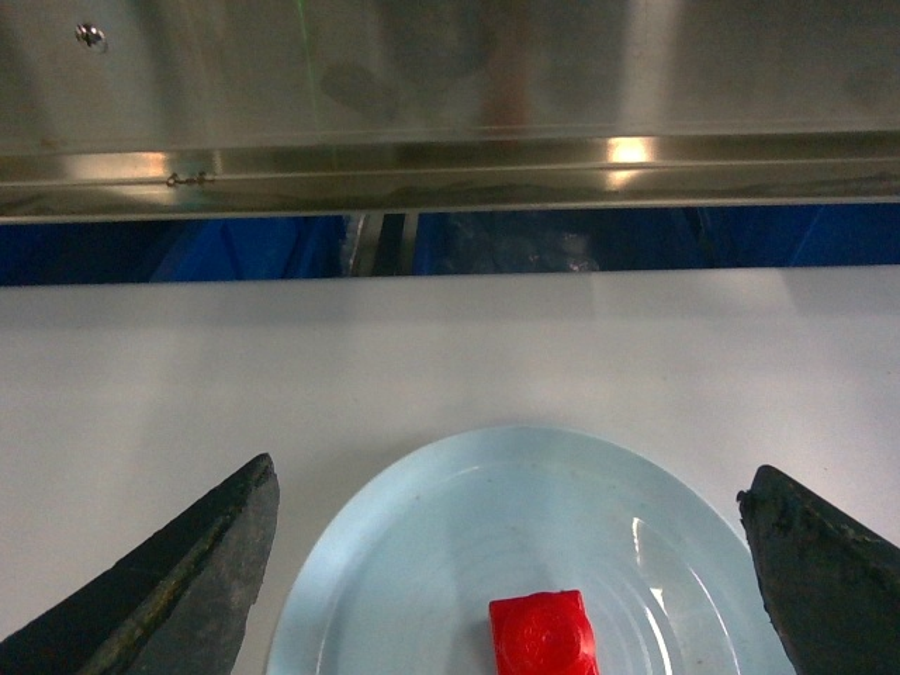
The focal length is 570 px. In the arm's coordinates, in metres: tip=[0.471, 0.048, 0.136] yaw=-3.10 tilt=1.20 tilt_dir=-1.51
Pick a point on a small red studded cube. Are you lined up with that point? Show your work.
Small red studded cube: pixel (542, 632)
Spot straight below the gripper: (506, 613)
Gap right in the image ≈ 0.010 m
Gap up in the image ≈ -0.005 m
Image right, in the arm's axes = (cos(yaw), sin(yaw)) = (cos(-3.10), sin(-3.10)) = (-0.999, -0.042)
Image up, in the arm's axes = (-sin(yaw), cos(yaw)) = (0.042, -0.999)
Move = gap right * image right + gap up * image up = 0.010 * (-0.999, -0.042) + (-0.005) * (0.042, -0.999) = (-0.010, 0.005) m
Goal = tip + move = (0.471, 0.048) + (-0.010, 0.005) = (0.461, 0.053) m
Distance to move = sqrt((-0.010)^2 + 0.005^2) = 0.011 m
Lined up (within 0.02 m)? 0.011 < 0.02, so yes
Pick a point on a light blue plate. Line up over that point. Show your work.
Light blue plate: pixel (488, 513)
Spot straight below the gripper: (506, 613)
Gap right in the image ≈ -0.006 m
Gap up in the image ≈ 0.050 m
Image right, in the arm's axes = (cos(yaw), sin(yaw)) = (cos(-3.10), sin(-3.10)) = (-0.999, -0.042)
Image up, in the arm's axes = (-sin(yaw), cos(yaw)) = (0.042, -0.999)
Move = gap right * image right + gap up * image up = -0.006 * (-0.999, -0.042) + 0.050 * (0.042, -0.999) = (0.008, -0.050) m
Goal = tip + move = (0.471, 0.048) + (0.008, -0.050) = (0.479, -0.002) m
Distance to move = sqrt(0.008^2 + (-0.050)^2) = 0.051 m
Lined up before the move (within 0.02 m)? 0.051 >= 0.02, so no
